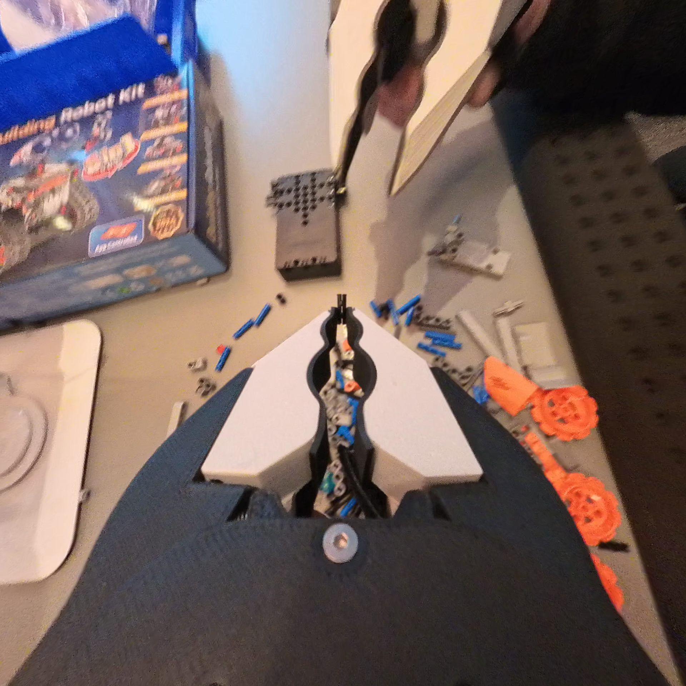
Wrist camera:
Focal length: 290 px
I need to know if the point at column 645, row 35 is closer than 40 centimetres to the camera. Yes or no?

Yes.

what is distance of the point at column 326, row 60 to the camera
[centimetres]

Depth: 36.1 centimetres.

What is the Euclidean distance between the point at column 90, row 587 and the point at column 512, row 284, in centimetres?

Roughly 28.5 centimetres in a straight line.

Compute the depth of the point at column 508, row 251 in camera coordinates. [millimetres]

I'd say 253 millimetres.

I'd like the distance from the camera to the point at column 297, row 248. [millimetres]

Roughly 260 millimetres.

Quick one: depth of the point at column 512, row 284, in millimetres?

Depth: 244 millimetres.

